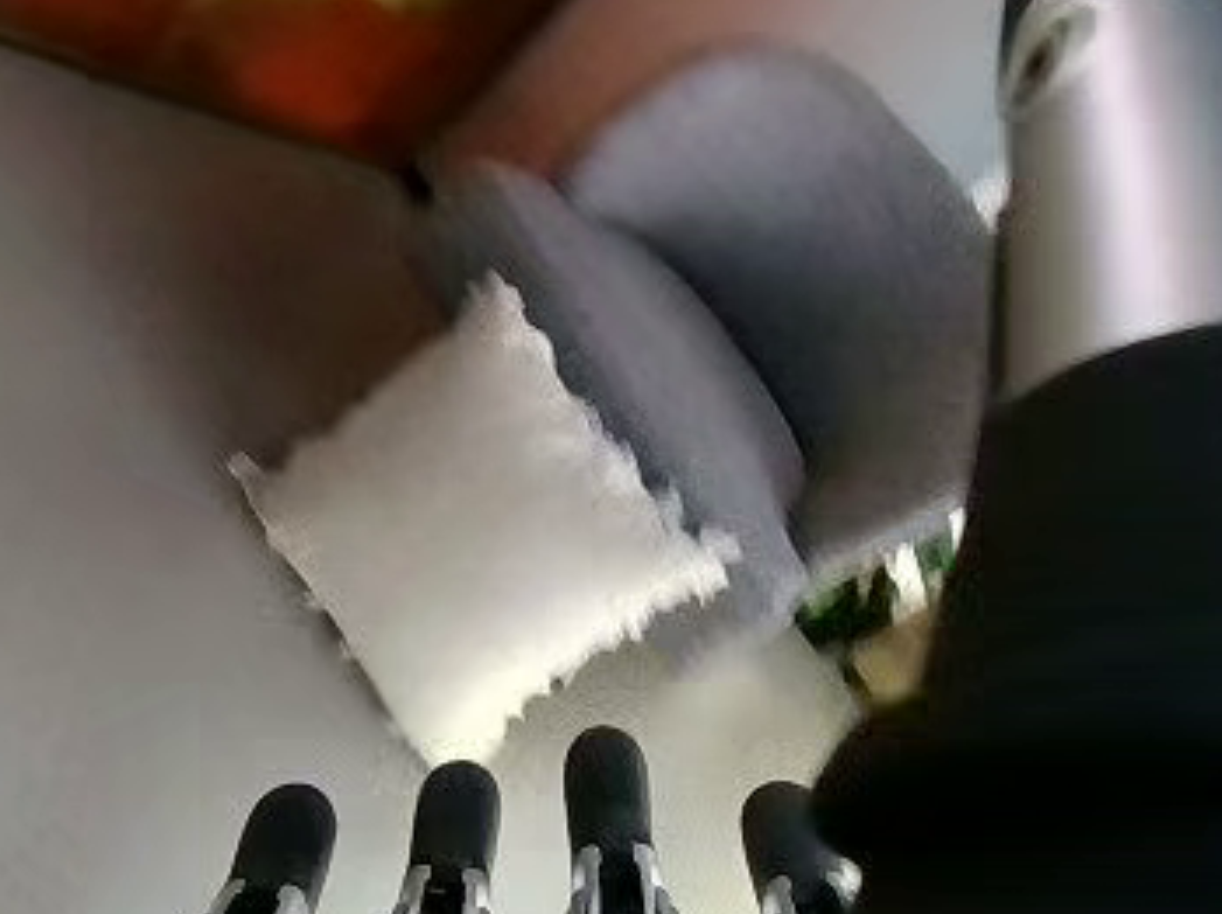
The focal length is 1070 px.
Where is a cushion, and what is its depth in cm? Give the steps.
Pixel: (484, 541)
Edges: (382, 386), (584, 659)
Apparent size = √((584 − 382)² + (659 − 386)²) = 340 px
Real size ≈ 38.0 cm
Depth = focal length × real size ÷ apparent size = 1070 × 38.0 ÷ 340 = 119.6 cm
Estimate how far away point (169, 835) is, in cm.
94.1
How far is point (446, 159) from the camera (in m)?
2.155
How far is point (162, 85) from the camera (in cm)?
162.9
